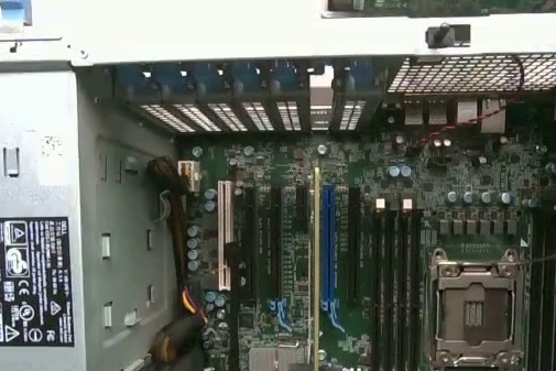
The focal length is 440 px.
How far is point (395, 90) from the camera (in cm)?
30.2
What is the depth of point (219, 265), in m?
0.340
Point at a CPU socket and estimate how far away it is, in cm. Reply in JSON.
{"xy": [476, 304], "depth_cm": 34.3}
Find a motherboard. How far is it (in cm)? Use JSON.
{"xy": [410, 259], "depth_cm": 34.5}
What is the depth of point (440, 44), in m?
0.191
